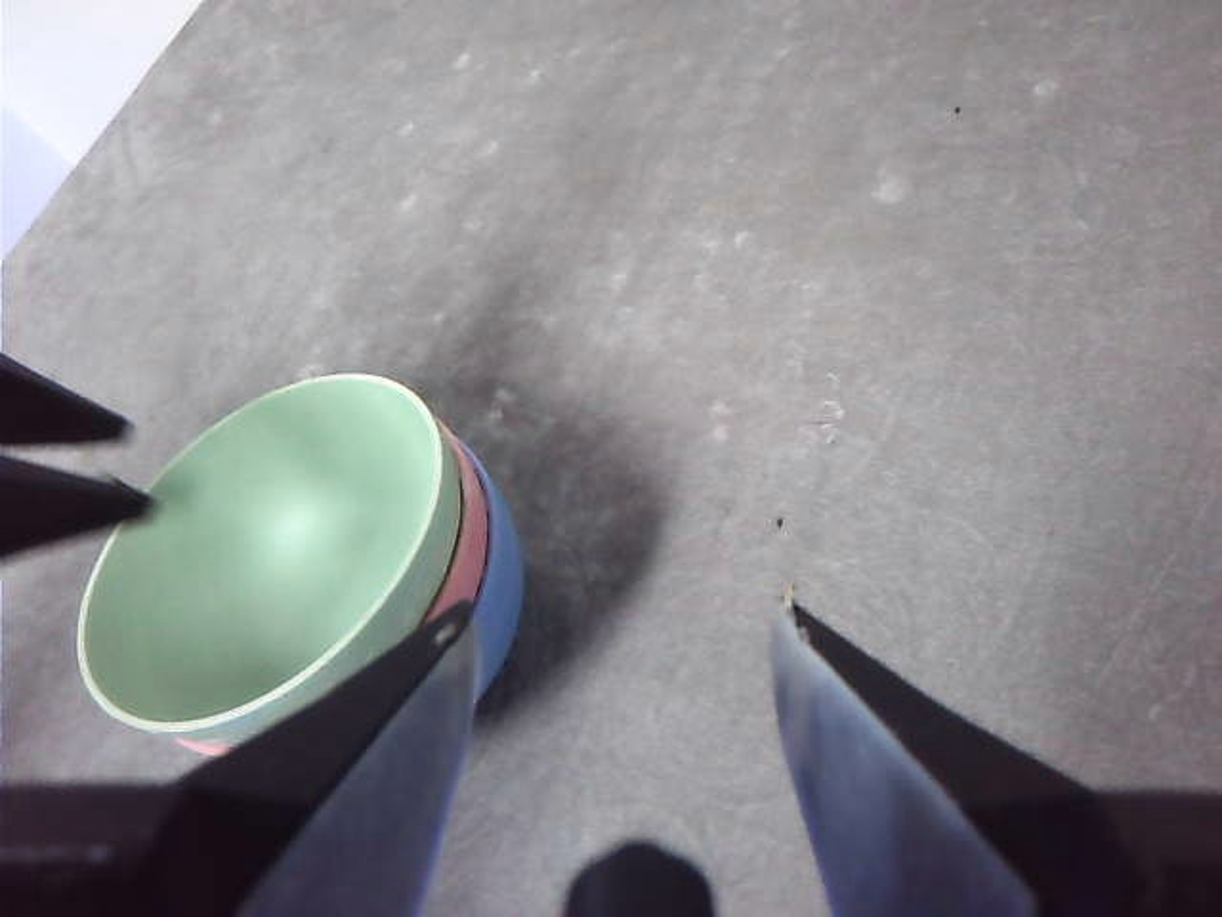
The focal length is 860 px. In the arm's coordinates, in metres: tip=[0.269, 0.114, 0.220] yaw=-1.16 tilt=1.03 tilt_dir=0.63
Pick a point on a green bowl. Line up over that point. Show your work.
Green bowl: pixel (270, 554)
Spot straight below the gripper: (827, 873)
Offset right in the picture ≈ -0.215 m
Offset up in the picture ≈ 0.127 m
Picture right, in the arm's axes = (cos(yaw), sin(yaw)) = (cos(-1.16), sin(-1.16)) = (0.399, -0.917)
Picture up, in the arm's axes = (-sin(yaw), cos(yaw)) = (0.917, 0.399)
Move = offset right × picture right + offset up × picture up = -0.215 × (0.399, -0.917) + 0.127 × (0.917, 0.399) = (0.031, 0.248) m
Goal = tip + move = (0.269, 0.114) + (0.031, 0.248) = (0.300, 0.362) m
Distance to move = √(0.031² + 0.248²) = 0.250 m
Lined up already (within 0.02 m)? 0.250 ≥ 0.02, so no
